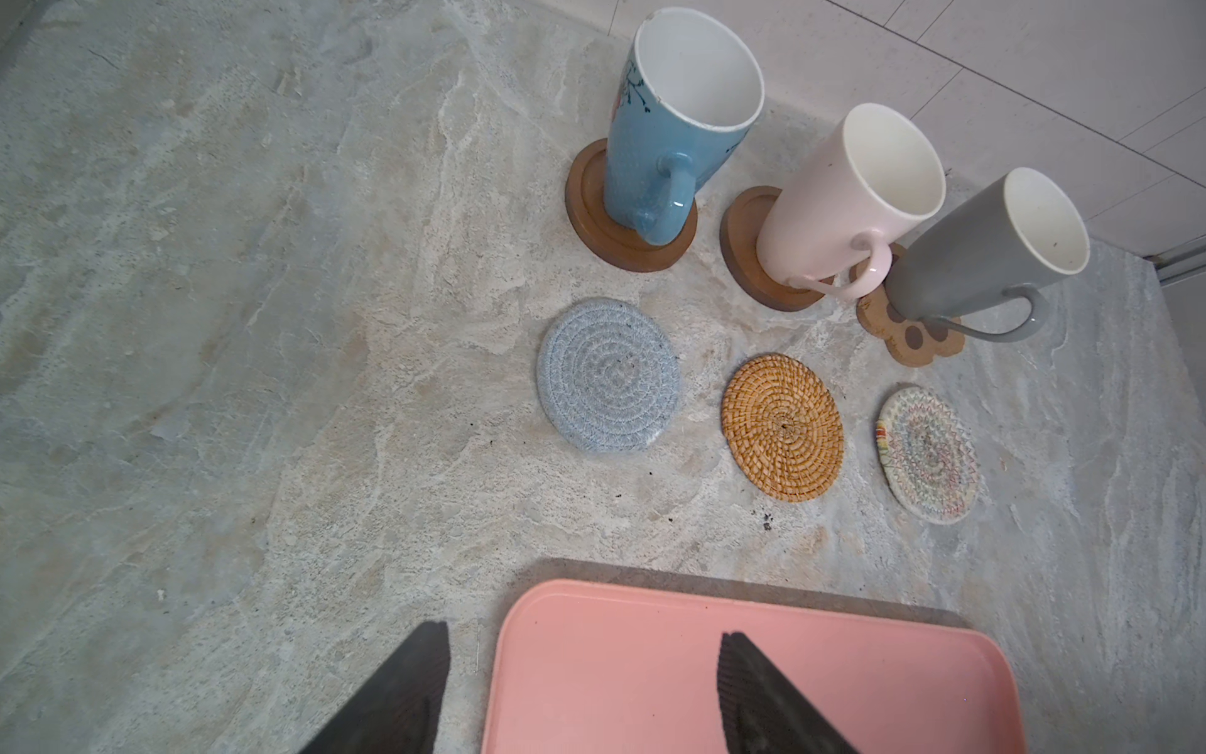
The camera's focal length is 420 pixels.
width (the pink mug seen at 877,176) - 7.6 cm
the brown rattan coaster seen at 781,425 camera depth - 32.6 cm
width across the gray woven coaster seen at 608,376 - 10.5 cm
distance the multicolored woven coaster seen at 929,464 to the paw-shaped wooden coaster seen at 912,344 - 10.3 cm
